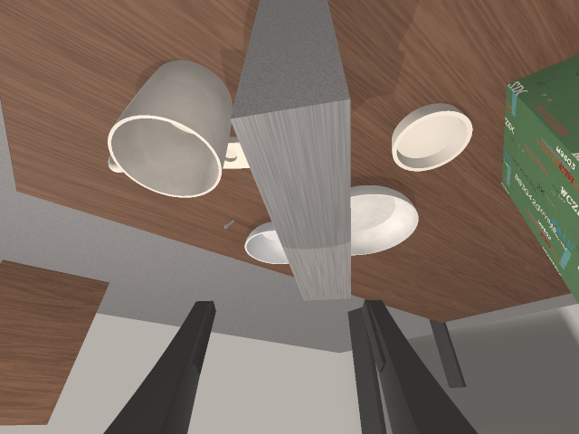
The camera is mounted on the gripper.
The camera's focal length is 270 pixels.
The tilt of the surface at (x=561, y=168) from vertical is 0°.
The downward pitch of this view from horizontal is 37°.
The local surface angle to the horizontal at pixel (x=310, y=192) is 0°.
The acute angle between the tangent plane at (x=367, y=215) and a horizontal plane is 0°.
